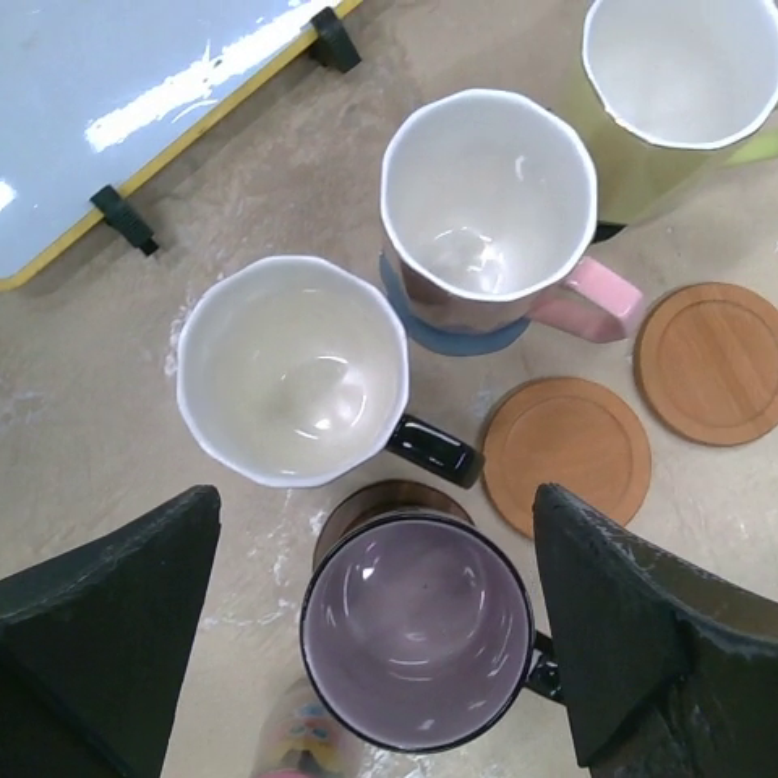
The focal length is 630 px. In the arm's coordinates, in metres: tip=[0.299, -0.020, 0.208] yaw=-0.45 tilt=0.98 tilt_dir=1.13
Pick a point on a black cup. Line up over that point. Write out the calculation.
Black cup: pixel (292, 370)
Spot straight below the gripper: (397, 495)
Offset right in the image ≈ -0.055 m
Offset up in the image ≈ 0.065 m
Image right, in the arm's axes = (cos(yaw), sin(yaw)) = (cos(-0.45), sin(-0.45)) = (0.900, -0.435)
Image up, in the arm's axes = (-sin(yaw), cos(yaw)) = (0.435, 0.900)
Move = offset right × image right + offset up × image up = -0.055 × (0.900, -0.435) + 0.065 × (0.435, 0.900) = (-0.021, 0.082) m
New position = tip + move = (0.299, -0.020) + (-0.021, 0.082) = (0.278, 0.062) m
Length of the move = √((-0.021)² + 0.082²) = 0.085 m
Already lined up (within 0.02 m)? 0.085 ≥ 0.02, so no
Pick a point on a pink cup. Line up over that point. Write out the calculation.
Pink cup: pixel (487, 195)
Spot straight below the gripper: (397, 495)
Offset right in the image ≈ 0.044 m
Offset up in the image ≈ 0.143 m
Image right, in the arm's axes = (cos(yaw), sin(yaw)) = (cos(-0.45), sin(-0.45)) = (0.900, -0.435)
Image up, in the arm's axes = (-sin(yaw), cos(yaw)) = (0.435, 0.900)
Move = offset right × image right + offset up × image up = 0.044 × (0.900, -0.435) + 0.143 × (0.435, 0.900) = (0.102, 0.110) m
New position = tip + move = (0.299, -0.020) + (0.102, 0.110) = (0.401, 0.090) m
Length of the move = √(0.102² + 0.110²) = 0.150 m
Already lined up (within 0.02 m)? 0.150 ≥ 0.02, so no
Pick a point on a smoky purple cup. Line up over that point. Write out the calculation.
Smoky purple cup: pixel (418, 629)
Spot straight below the gripper: (397, 495)
Offset right in the image ≈ 0.010 m
Offset up in the image ≈ -0.058 m
Image right, in the arm's axes = (cos(yaw), sin(yaw)) = (cos(-0.45), sin(-0.45)) = (0.900, -0.435)
Image up, in the arm's axes = (-sin(yaw), cos(yaw)) = (0.435, 0.900)
Move = offset right × image right + offset up × image up = 0.010 × (0.900, -0.435) + (-0.058) × (0.435, 0.900) = (-0.016, -0.057) m
New position = tip + move = (0.299, -0.020) + (-0.016, -0.057) = (0.283, -0.077) m
Length of the move = √((-0.016)² + (-0.057)²) = 0.059 m
Already lined up (within 0.02 m)? 0.059 ≥ 0.02, so no
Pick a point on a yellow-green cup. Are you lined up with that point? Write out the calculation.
Yellow-green cup: pixel (686, 73)
Spot straight below the gripper: (397, 495)
Offset right in the image ≈ 0.135 m
Offset up in the image ≈ 0.190 m
Image right, in the arm's axes = (cos(yaw), sin(yaw)) = (cos(-0.45), sin(-0.45)) = (0.900, -0.435)
Image up, in the arm's axes = (-sin(yaw), cos(yaw)) = (0.435, 0.900)
Move = offset right × image right + offset up × image up = 0.135 × (0.900, -0.435) + 0.190 × (0.435, 0.900) = (0.204, 0.112) m
New position = tip + move = (0.299, -0.020) + (0.204, 0.112) = (0.503, 0.092) m
Length of the move = √(0.204² + 0.112²) = 0.233 m
Lined up (within 0.02 m)? 0.233 ≥ 0.02, so no
